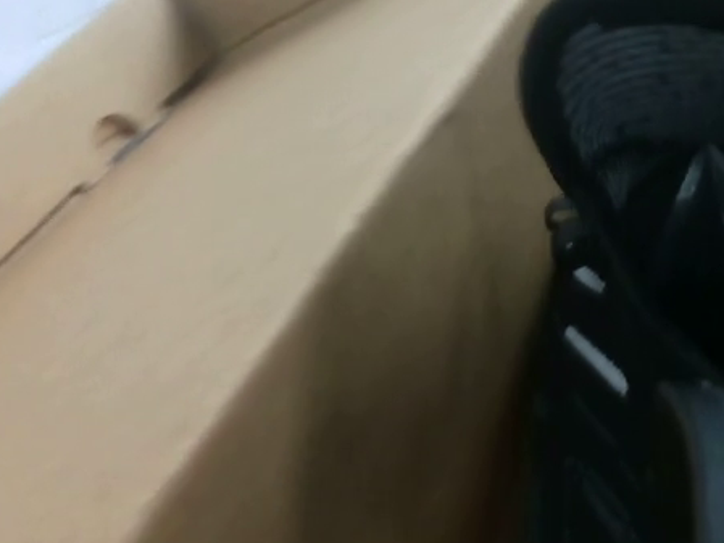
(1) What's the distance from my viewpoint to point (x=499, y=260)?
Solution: roughly 22.5 cm
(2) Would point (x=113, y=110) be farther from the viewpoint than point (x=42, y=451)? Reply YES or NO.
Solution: YES
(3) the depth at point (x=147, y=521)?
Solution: roughly 13.6 cm
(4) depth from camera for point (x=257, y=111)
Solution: roughly 27.7 cm
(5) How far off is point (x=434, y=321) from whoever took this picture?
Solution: roughly 20.0 cm
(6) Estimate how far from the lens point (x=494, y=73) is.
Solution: roughly 20.9 cm
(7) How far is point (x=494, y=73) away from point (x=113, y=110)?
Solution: roughly 18.8 cm
